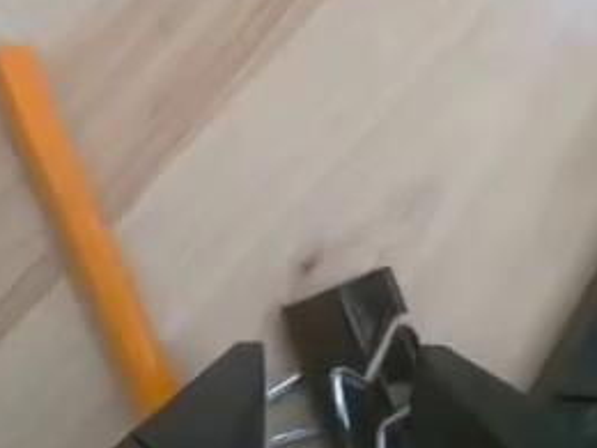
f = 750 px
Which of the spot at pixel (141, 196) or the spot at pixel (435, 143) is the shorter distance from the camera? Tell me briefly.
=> Looks like the spot at pixel (141, 196).
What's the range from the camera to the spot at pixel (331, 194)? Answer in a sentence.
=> It's roughly 0.130 m from the lens.
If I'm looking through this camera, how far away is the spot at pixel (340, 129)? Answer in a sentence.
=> Its depth is about 0.133 m.
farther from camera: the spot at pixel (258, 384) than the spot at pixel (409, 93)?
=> No
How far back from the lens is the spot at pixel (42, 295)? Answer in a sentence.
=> The depth is 0.109 m.
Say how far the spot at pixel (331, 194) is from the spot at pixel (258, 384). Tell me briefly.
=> Around 0.046 m.
